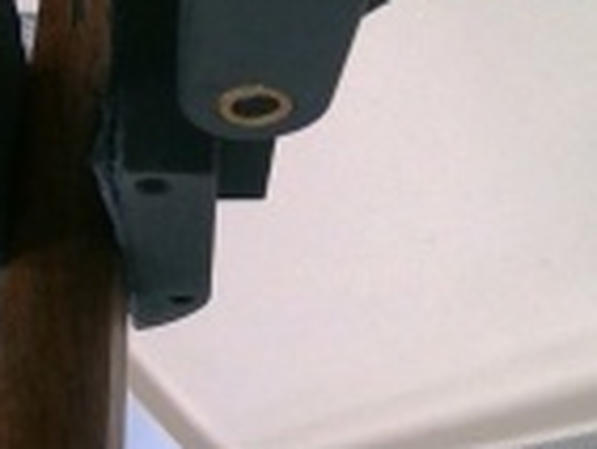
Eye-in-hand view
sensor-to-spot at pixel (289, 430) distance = 35.1 cm
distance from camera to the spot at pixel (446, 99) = 21.5 cm
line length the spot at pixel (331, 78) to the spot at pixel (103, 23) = 3.7 cm
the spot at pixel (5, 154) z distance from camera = 8.8 cm
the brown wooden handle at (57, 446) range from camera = 8.1 cm
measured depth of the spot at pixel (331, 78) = 7.2 cm
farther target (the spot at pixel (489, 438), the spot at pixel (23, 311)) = the spot at pixel (489, 438)
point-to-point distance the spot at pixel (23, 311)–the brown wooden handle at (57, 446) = 1.4 cm
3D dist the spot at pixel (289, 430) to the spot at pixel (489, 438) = 10.4 cm
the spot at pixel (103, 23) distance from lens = 9.8 cm
